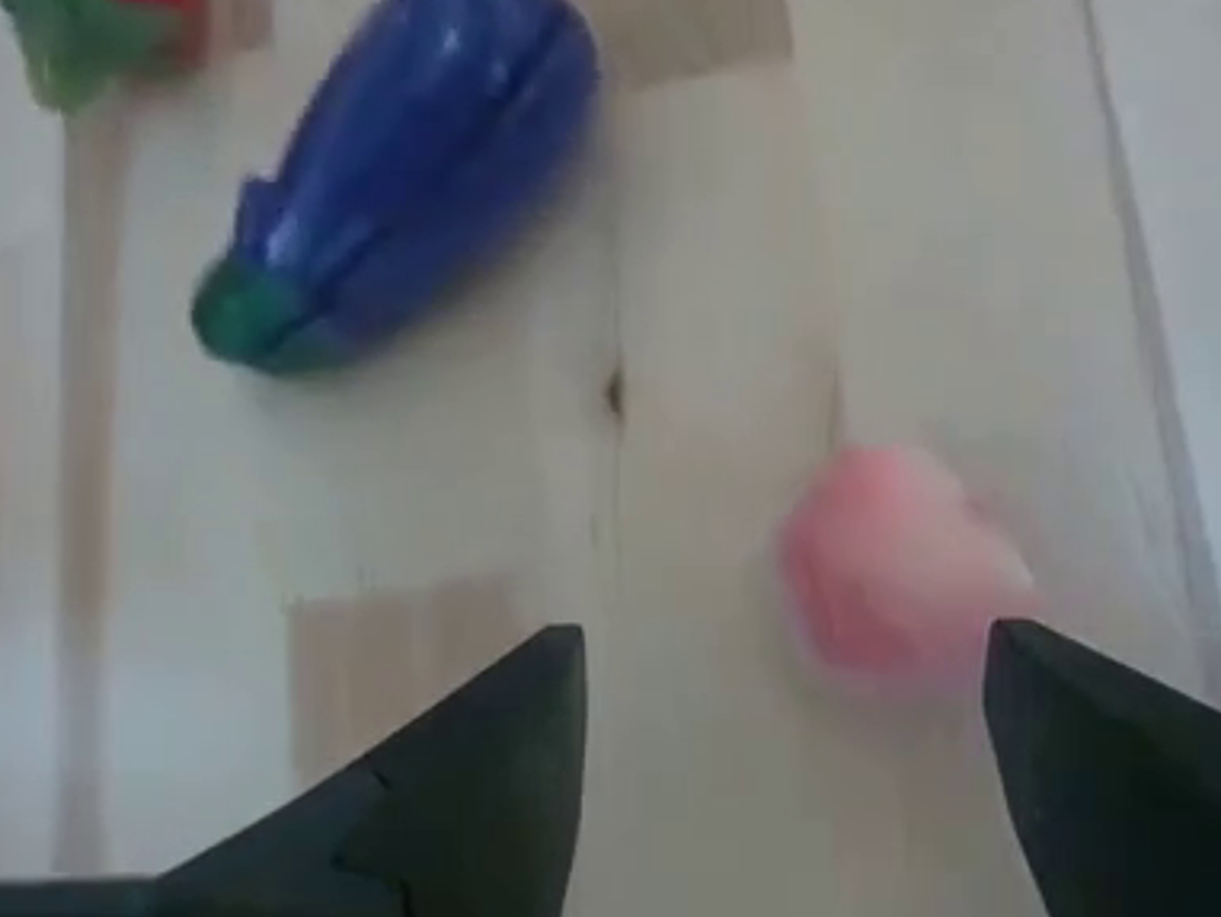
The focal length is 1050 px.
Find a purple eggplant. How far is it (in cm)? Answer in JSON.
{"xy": [404, 158], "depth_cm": 14.2}
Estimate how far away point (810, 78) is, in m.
0.160
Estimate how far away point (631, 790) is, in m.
0.147
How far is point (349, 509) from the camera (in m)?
0.165
